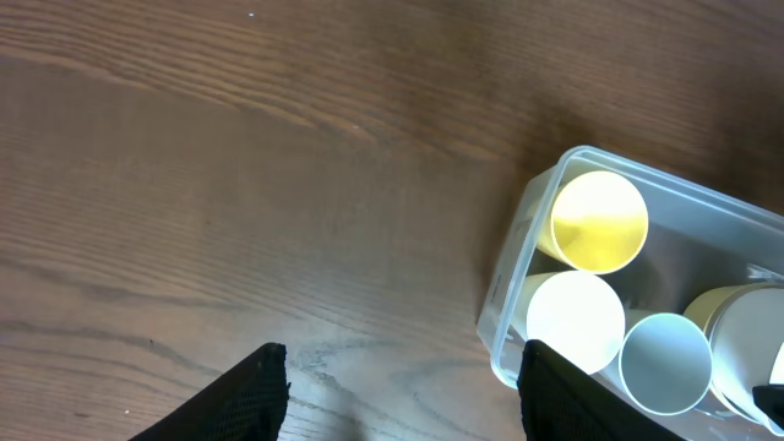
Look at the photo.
Q1. What's the straight-line gap from fingertip to the container at (x=714, y=245)?
a. 614 mm b. 430 mm
A1. b.

Q2. Compute the x-y correction (tool frame, no approach) needed to point the gripper at the white cup at (x=659, y=369).
a. 219 mm to the right, then 181 mm up b. 219 mm to the left, then 181 mm up c. 219 mm to the left, then 181 mm down d. 219 mm to the right, then 181 mm down
A2. d.

Q3. Left/right offset of the yellow cup at (x=594, y=230) with respect to the end effector?
a. 164 mm to the right b. 164 mm to the left
A3. a.

